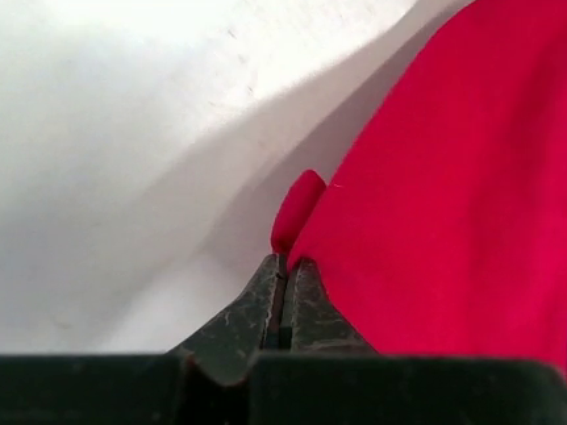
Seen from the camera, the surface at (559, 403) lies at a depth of 3.2 centimetres.
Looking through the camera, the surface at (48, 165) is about 17.1 centimetres away.
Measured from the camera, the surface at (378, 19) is 19.1 centimetres away.
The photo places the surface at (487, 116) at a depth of 18.6 centimetres.
